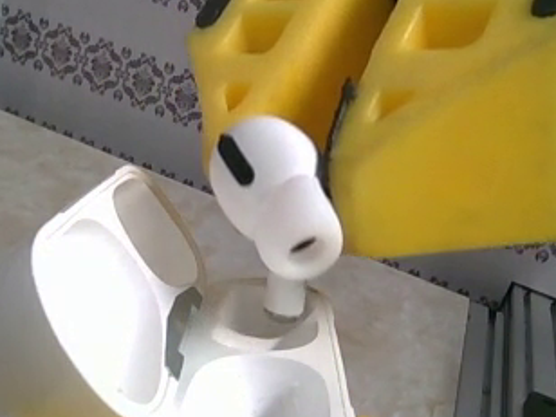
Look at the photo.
Prompt: Could you check which is nearer to the camera, the surface at (x=524, y=181) or the surface at (x=37, y=42)?
[1] the surface at (x=37, y=42)
[2] the surface at (x=524, y=181)
Response: 2

Prompt: Is the surface at (x=356, y=280) farther from the camera than the surface at (x=4, y=47), or is it the other way around?
[1] the surface at (x=4, y=47)
[2] the surface at (x=356, y=280)
Response: 1

Prompt: How much distance separates the camera from the surface at (x=230, y=351)?
[1] 18 centimeters
[2] 38 centimeters
[3] 8 centimeters
[4] 4 centimeters
Response: 3

Prompt: What is the depth value of the surface at (x=78, y=112)?
[1] 91 centimeters
[2] 157 centimeters
Response: 1

Prompt: What distance is there between the surface at (x=230, y=351) and the surface at (x=4, y=47)?
[1] 169 centimeters
[2] 93 centimeters
Response: 2

